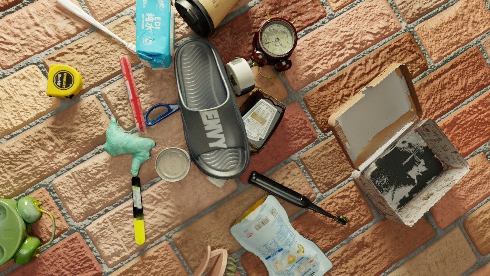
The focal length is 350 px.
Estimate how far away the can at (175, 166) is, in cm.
59.5
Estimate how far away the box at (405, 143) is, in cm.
66.5
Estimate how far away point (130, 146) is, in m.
0.622
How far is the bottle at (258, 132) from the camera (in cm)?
65.9
